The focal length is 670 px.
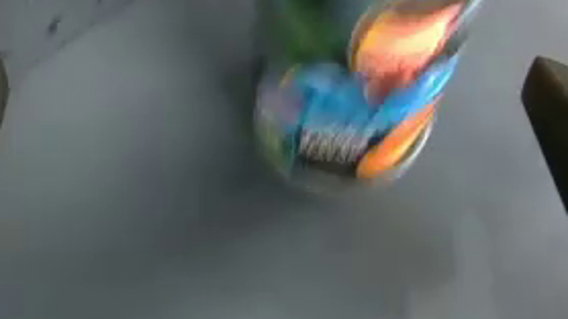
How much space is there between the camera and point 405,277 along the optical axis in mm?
245

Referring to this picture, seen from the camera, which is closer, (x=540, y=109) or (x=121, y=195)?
(x=540, y=109)

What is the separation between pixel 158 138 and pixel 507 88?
0.14 meters

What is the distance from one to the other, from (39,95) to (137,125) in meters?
0.05

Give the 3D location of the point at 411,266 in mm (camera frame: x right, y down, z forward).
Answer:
(44, 37, 246)

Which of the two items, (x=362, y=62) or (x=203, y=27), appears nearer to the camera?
(x=362, y=62)

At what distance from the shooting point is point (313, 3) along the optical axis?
0.16 m

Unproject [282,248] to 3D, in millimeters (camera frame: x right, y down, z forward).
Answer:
(-1, 32, 249)

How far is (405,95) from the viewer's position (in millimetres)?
190

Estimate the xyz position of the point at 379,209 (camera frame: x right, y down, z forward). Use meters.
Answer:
(0.034, 0.018, 0.255)

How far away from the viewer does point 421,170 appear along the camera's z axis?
0.26 meters

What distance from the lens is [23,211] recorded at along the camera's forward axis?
9.95 inches

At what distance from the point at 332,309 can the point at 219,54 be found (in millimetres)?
114

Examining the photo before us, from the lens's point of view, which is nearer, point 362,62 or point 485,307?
point 362,62

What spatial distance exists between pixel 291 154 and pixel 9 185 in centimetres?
11.5

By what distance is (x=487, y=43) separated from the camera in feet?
0.92

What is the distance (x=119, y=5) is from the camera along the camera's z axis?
292 millimetres

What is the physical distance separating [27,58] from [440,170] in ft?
0.58

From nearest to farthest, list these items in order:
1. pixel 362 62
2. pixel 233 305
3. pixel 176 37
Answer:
pixel 362 62
pixel 233 305
pixel 176 37

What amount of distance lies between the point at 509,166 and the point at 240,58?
114 millimetres

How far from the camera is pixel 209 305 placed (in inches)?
9.42

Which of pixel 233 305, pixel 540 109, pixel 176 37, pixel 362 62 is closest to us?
pixel 540 109

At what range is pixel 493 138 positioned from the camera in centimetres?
26.3
